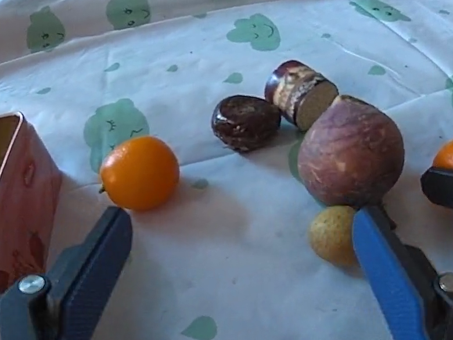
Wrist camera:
**Would a gripper moving from the small brown-green round fruit at column 333, row 225 to the dark wrinkled fruit at column 245, row 123 need to go rightward in the frame?
A. yes
B. no**
B

**Which side of the dark wrinkled fruit at column 245, row 123 is the midpoint between the small brown-green round fruit at column 333, row 225 and the dark wrinkled fruit at column 245, row 123, left or right?
A. left
B. right**
B

